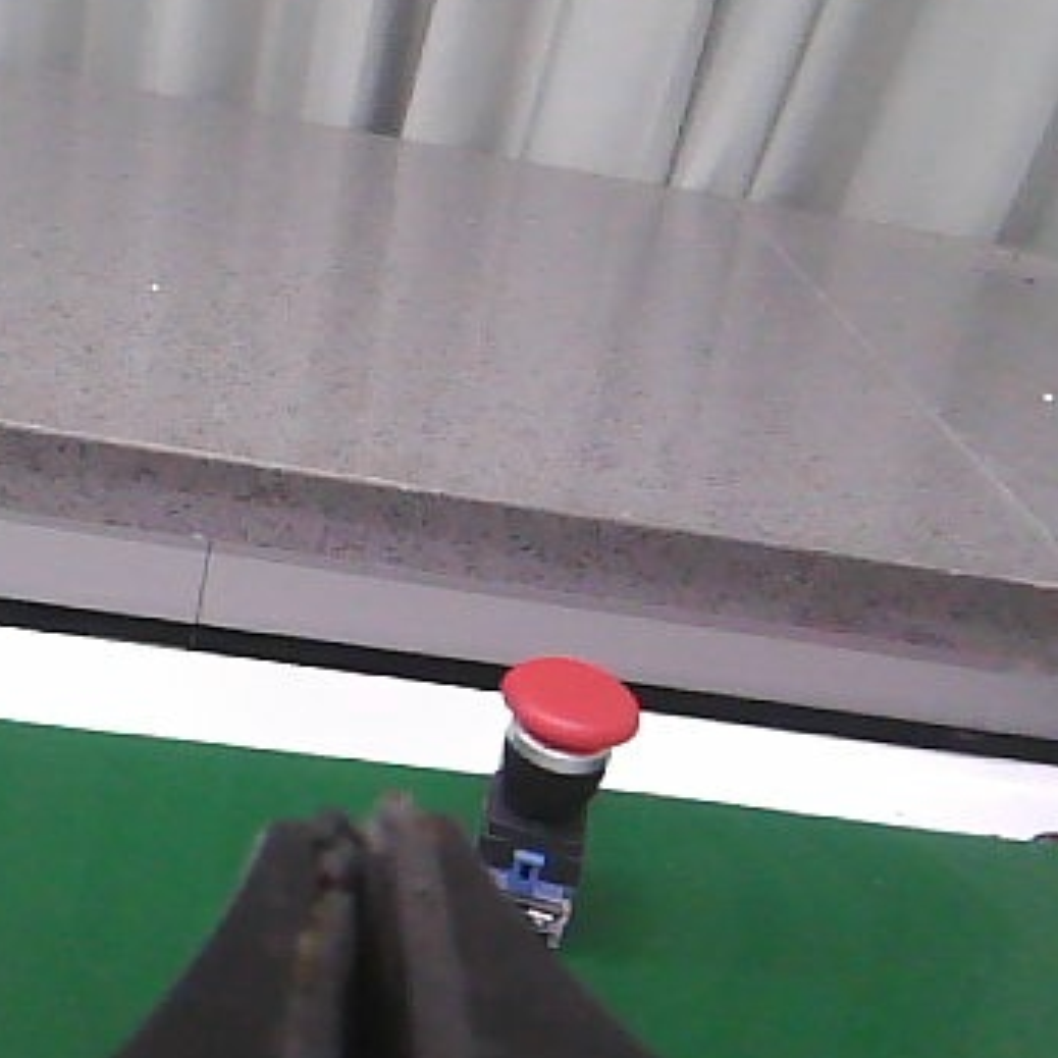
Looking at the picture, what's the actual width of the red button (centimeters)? around 3.2 centimeters
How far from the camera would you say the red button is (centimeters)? around 37.0 centimeters
